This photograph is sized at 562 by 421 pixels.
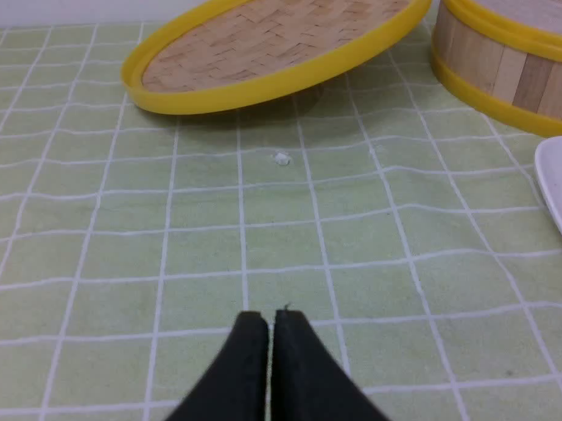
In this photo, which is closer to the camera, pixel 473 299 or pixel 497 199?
pixel 473 299

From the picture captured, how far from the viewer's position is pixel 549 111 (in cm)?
40.2

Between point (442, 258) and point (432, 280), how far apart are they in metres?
0.02

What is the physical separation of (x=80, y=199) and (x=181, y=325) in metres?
0.13

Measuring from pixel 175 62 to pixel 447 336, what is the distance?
34.6cm

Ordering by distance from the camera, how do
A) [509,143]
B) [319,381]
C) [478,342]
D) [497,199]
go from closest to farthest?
[319,381] → [478,342] → [497,199] → [509,143]

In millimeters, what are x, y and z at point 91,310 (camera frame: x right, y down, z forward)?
(-103, 55, 296)

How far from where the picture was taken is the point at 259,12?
1.809 feet

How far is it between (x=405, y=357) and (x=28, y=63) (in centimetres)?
44.4

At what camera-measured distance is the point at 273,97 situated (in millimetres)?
363

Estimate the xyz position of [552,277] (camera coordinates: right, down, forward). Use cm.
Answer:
(14.9, 3.7, 31.1)

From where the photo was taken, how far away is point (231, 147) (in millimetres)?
411

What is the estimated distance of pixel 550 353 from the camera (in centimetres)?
27.5

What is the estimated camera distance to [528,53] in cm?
39.0

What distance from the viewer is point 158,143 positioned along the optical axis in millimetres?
416

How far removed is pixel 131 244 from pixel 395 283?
0.16 m

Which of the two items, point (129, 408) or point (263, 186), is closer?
point (129, 408)

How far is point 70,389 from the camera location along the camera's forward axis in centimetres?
26.0

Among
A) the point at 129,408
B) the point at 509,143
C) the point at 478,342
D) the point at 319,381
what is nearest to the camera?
the point at 319,381

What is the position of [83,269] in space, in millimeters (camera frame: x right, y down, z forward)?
(-116, 35, 319)

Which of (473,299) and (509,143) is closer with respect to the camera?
(473,299)

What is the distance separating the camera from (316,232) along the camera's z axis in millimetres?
341

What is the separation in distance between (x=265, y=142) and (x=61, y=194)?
0.15m
